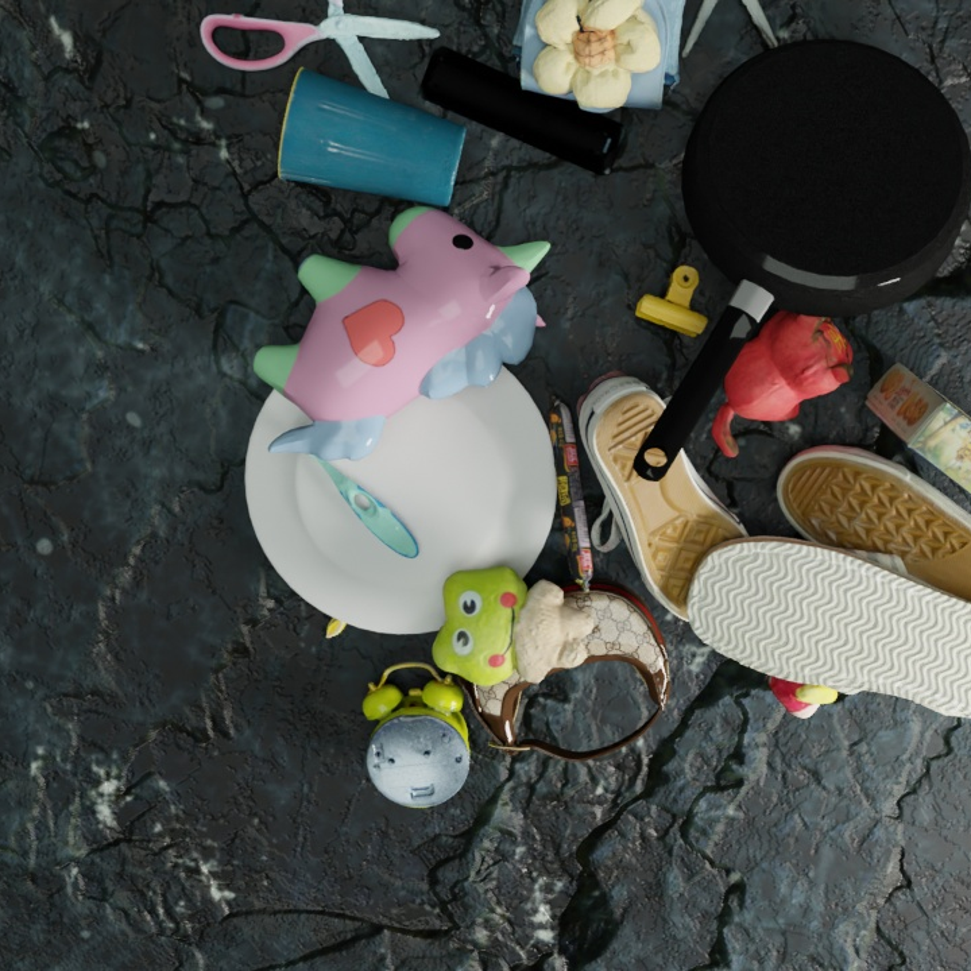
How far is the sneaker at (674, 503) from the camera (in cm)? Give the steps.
Edge pixels: (607, 374), (683, 619)
Real size parallel to the image plane: about 19.5 cm
Size in the image = sqrt((683 - 607)^2 + (619 - 374)^2) = 257 px
Focal length: about 1240 px
Distance from the camera = focal length * real size / size in the image = 1240 * 19.5 / 257 = 94.1 cm
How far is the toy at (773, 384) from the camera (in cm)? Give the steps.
Edge pixels: (711, 433), (848, 341)
Real size parallel to the image plane: about 12.2 cm
Size in the image = sqrt((848 - 711)^2 + (433 - 341)^2) = 165 px
Distance from the camera = focal length * real size / size in the image = 1240 * 12.2 / 165 = 91.7 cm
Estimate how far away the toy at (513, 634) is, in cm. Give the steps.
Edge pixels: (441, 627), (595, 626)
Real size parallel to the image plane: about 11.5 cm
Size in the image = sqrt((595 - 441)^2 + (627 - 626)^2) = 154 px
Distance from the camera = focal length * real size / size in the image = 1240 * 11.5 / 154 = 92.6 cm
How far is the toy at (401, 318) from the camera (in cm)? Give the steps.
Edge pixels: (285, 397), (548, 242)
Real size parallel to the image plane: about 22.0 cm
Size in the image = sqrt((548 - 285)^2 + (397 - 242)^2) = 305 px
Distance from the camera = focal length * real size / size in the image = 1240 * 22.0 / 305 = 89.4 cm
